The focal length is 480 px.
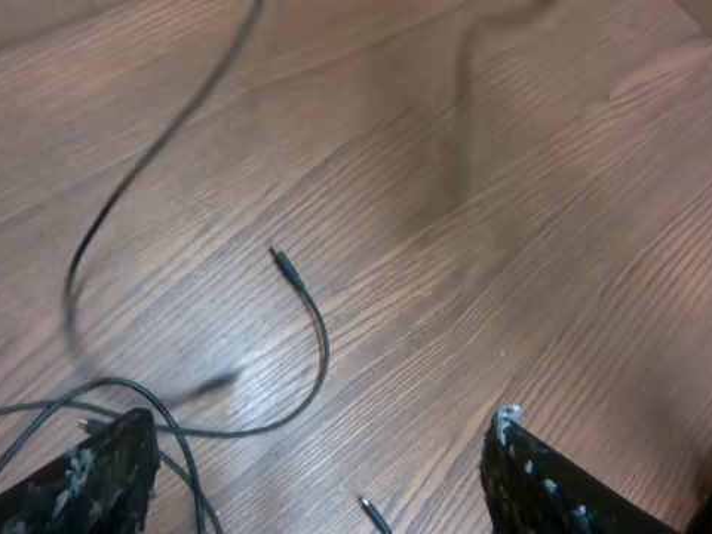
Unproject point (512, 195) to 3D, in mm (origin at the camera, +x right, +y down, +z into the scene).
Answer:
(170, -79, 538)

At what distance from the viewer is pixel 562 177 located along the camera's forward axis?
566 millimetres

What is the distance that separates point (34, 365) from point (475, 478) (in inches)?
14.63

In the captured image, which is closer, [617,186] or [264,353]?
[264,353]

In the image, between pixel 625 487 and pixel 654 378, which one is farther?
pixel 654 378

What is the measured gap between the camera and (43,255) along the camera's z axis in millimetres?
383

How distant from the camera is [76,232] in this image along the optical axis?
1.302 ft

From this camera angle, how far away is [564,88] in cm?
62.0

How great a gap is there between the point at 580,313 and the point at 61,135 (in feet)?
1.752

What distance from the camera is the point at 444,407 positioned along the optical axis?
1.425 feet

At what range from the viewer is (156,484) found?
13.82 inches

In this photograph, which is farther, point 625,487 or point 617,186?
point 617,186

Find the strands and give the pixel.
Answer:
[184,445]

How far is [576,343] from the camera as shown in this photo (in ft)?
1.623

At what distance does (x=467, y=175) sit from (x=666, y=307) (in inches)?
10.25

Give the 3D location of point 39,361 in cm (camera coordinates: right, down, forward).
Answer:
(-24.6, 7.3, 35.7)

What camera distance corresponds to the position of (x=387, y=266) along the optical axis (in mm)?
466

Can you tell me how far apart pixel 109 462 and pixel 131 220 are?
38.4 cm
